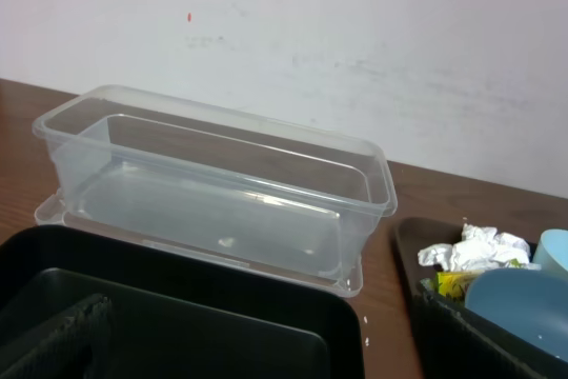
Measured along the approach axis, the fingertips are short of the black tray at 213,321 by 13 centimeters.
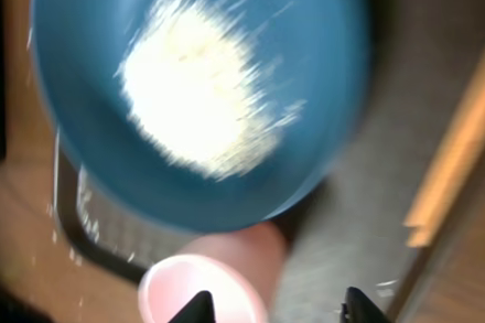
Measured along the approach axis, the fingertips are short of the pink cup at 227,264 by 9 centimeters.
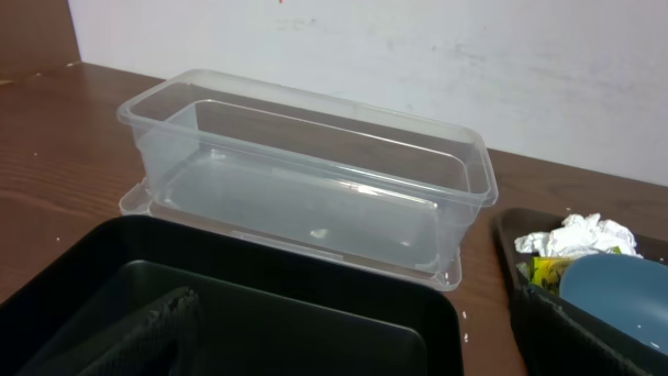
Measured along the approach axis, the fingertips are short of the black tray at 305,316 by 13 centimeters.
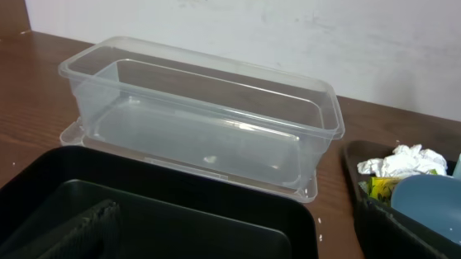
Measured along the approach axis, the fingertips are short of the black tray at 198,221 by 13 centimeters.
